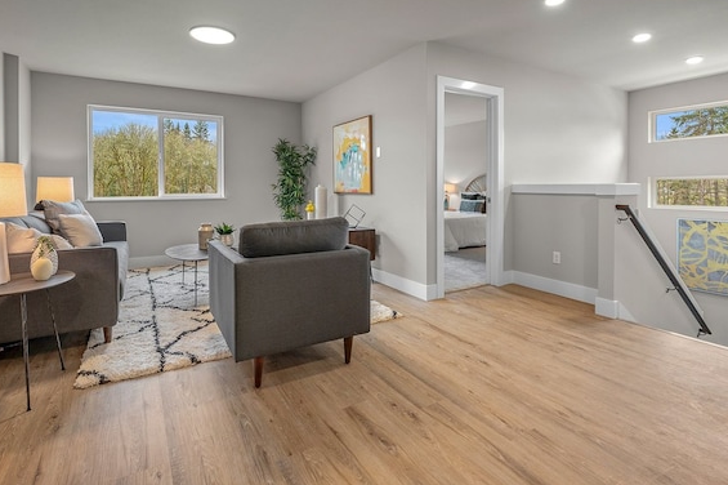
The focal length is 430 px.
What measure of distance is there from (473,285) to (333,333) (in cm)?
256

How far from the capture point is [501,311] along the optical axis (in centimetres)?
371

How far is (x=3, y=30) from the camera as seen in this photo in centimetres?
376

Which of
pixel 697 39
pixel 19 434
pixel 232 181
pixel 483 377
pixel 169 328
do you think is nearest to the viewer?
pixel 19 434

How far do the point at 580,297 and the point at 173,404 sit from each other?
3.57m

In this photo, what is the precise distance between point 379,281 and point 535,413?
2.97 m

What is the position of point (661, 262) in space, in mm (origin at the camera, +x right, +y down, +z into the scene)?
(2587, 173, 3661)

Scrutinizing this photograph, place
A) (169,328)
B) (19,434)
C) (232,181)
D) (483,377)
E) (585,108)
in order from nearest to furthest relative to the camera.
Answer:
(19,434)
(483,377)
(169,328)
(585,108)
(232,181)

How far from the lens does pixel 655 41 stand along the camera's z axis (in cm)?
390

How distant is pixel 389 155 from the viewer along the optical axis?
14.9 feet

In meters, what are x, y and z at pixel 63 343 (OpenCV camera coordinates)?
(-2.03, 0.69, 2.98)

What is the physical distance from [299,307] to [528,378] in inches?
52.4

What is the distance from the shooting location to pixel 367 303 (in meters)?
2.59

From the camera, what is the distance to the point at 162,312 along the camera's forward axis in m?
3.64

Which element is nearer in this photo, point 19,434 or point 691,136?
point 19,434

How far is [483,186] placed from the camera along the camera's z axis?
875 centimetres

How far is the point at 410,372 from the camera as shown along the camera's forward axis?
8.15 ft

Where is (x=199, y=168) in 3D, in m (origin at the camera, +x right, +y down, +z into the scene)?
(-2.33, -1.05, 6.19)

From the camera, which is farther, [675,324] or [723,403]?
[675,324]

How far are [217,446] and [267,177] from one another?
528 centimetres

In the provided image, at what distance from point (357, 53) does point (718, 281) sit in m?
4.96

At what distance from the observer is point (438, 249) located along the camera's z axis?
415cm

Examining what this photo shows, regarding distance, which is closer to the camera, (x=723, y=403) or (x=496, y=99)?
(x=723, y=403)
